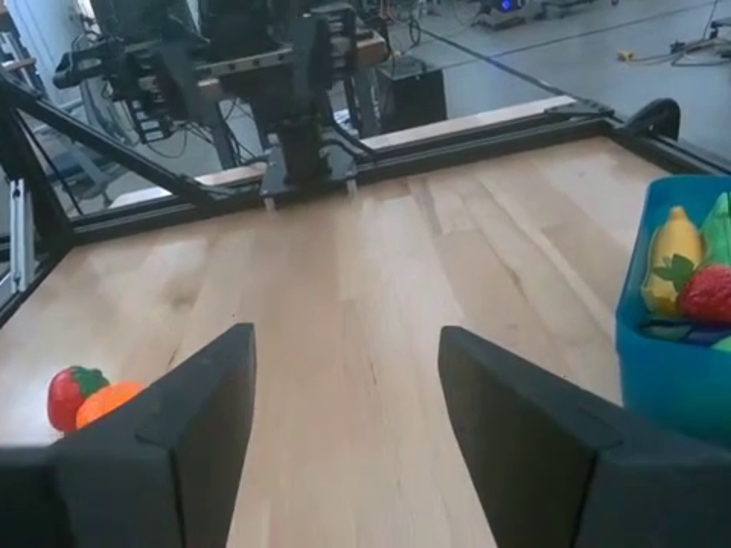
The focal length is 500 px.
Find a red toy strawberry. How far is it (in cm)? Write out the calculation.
Pixel: (715, 302)
Opposite edges: (701, 321), (715, 264)
Size in pixels = sqrt((715 - 701)**2 + (321 - 264)**2) = 59 px
True size ~ 3.2 cm
Depth = focal length * true size / size in pixels = 500 * 3.2 / 59 = 27.1 cm
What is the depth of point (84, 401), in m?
0.349
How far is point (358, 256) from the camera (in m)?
0.493
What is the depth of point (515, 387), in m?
0.078
